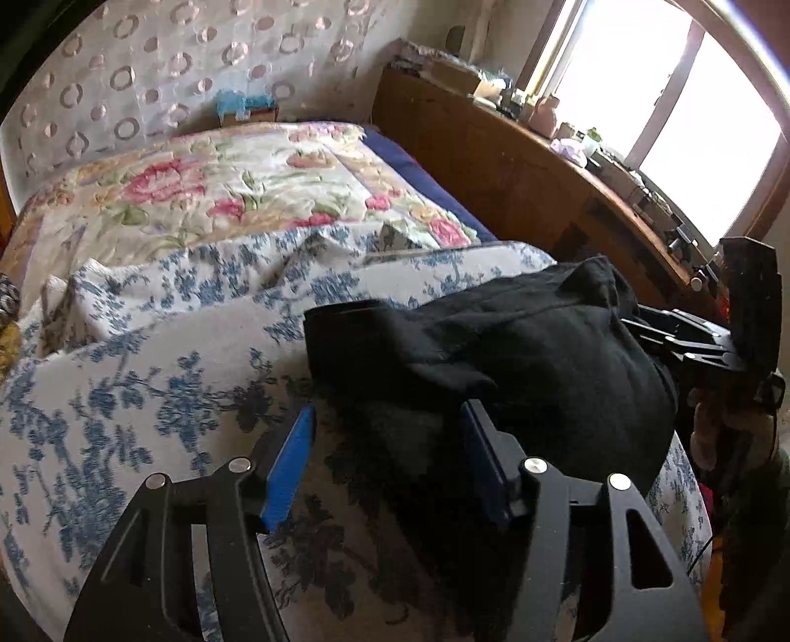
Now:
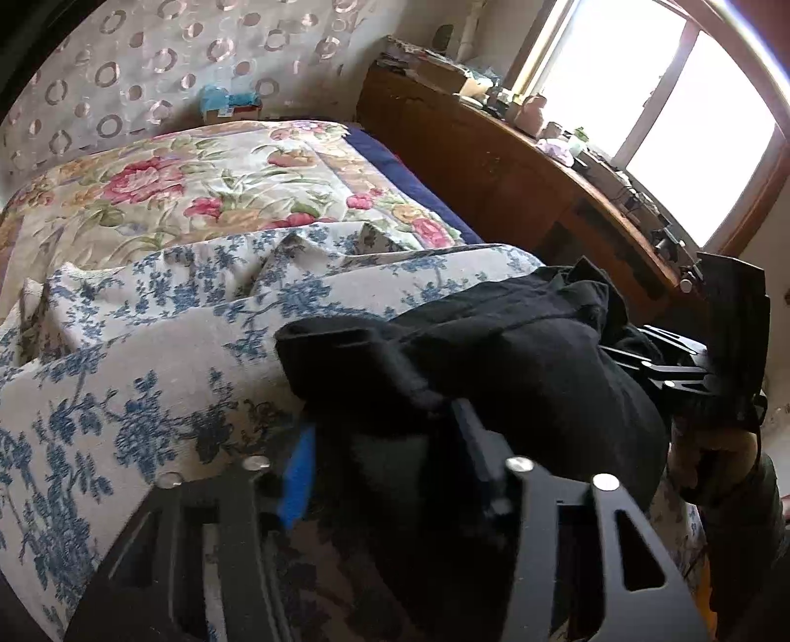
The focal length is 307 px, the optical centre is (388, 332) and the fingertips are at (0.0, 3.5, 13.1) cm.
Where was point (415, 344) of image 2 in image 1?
[433, 330]
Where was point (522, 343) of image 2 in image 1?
[535, 330]
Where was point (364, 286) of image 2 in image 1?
[388, 278]
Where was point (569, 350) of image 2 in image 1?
[580, 337]
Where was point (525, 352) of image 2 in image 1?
[538, 338]
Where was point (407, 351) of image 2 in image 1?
[425, 335]
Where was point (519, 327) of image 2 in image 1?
[532, 315]
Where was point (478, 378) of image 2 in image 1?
[492, 361]
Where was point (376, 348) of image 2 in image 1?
[395, 333]
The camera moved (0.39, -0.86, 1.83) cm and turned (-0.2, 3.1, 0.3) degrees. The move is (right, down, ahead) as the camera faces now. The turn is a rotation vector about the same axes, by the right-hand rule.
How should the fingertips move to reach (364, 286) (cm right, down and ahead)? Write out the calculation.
Match in image 1: (388, 278)
Lens distortion: small
With the camera's turn undone = (388, 278) rotated by (0.2, -3.1, -0.3) degrees = (371, 277)
Disparity in y = 277 - 286 = -9 px, too small to triangulate
Depth ≈ 17.6 cm
Right of the camera = (x - centre x) × depth / focal length = (364 - 388) × 17.6 / 307 = -1.4 cm
Down from the camera = (y - centre y) × depth / focal length = (286 - 332) × 17.6 / 307 = -2.6 cm
From the fingertips = (right, down, depth) - fingertips = (-1.4, -2.6, 17.6) - (0.0, 3.5, 13.1) = (-1.4, -6.1, 4.5) cm
If I closed now, would that point be between the fingertips? no
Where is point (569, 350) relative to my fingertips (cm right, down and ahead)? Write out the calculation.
Match in image 1: (580, 337)
Lens distortion: too large to triangulate
Depth ≈ 11.7 cm
Right of the camera ≈ 7.9 cm
Down from the camera ≈ 0.8 cm
From the fingertips = (right, down, depth) - fingertips = (7.9, 0.8, 11.7) - (0.0, 3.5, 13.1) = (7.9, -2.7, -1.4) cm
If I closed now, would that point be between the fingertips? no
